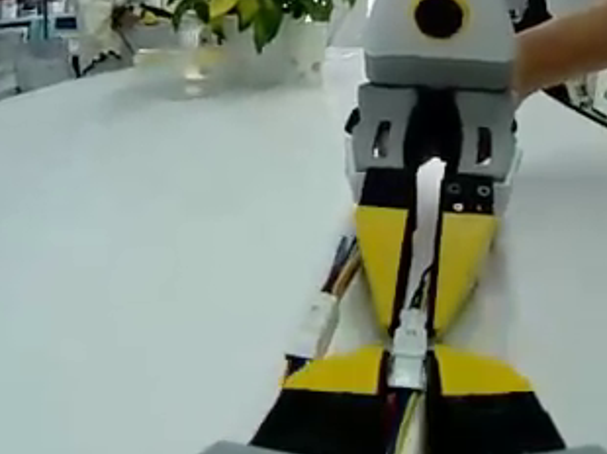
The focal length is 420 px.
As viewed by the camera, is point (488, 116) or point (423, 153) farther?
point (423, 153)

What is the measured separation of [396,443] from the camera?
10.0cm

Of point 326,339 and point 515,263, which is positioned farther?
point 515,263

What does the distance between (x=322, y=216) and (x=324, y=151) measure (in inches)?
4.91

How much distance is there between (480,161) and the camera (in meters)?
0.17

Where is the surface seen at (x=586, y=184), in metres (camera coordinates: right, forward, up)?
(0.220, 0.269, 0.027)

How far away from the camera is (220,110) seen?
52.6 centimetres

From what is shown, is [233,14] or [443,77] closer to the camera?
[443,77]

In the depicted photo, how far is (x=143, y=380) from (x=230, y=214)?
136mm

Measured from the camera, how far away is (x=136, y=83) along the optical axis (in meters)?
0.81

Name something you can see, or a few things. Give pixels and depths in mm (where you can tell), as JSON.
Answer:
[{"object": "white table", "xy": [67, 317]}, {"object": "small white JST connector", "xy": [412, 339], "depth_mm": 131}]

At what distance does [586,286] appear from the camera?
0.16 m

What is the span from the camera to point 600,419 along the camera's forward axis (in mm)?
100

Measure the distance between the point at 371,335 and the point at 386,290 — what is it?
2.2 cm

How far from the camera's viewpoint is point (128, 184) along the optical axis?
0.991 feet

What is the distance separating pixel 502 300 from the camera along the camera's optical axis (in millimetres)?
166

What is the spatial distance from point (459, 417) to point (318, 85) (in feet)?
2.22

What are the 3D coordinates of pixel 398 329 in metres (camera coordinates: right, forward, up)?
(0.031, 0.139, -0.036)
